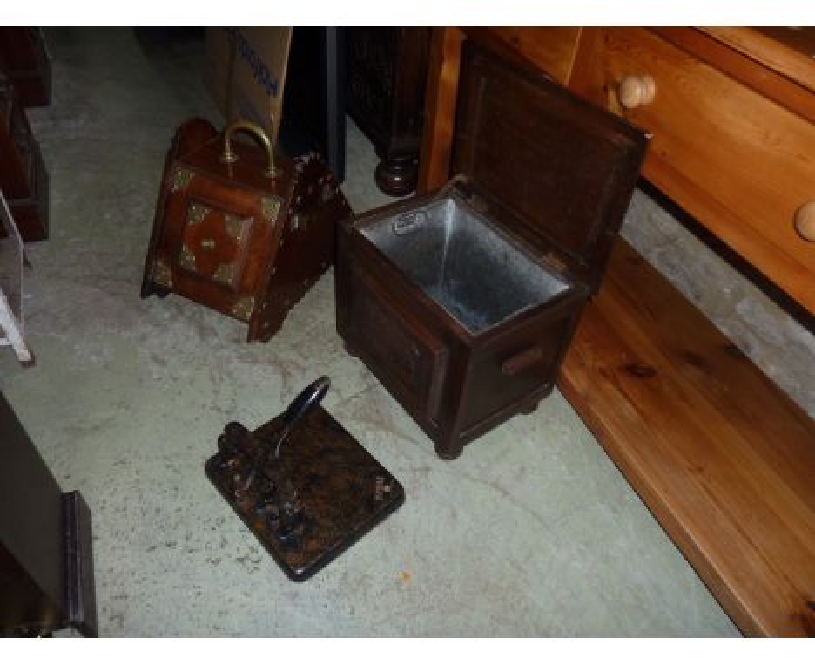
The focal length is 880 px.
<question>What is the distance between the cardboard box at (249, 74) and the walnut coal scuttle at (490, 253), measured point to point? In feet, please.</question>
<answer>Around 3.6 feet, point to point.</answer>
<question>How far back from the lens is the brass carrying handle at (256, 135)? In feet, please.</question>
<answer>Around 6.3 feet.</answer>
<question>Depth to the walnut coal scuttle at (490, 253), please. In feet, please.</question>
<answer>Around 6.2 feet.</answer>
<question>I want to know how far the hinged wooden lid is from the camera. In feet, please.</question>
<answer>About 5.8 feet.</answer>
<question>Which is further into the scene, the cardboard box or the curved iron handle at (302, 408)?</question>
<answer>The farther one is the cardboard box.</answer>
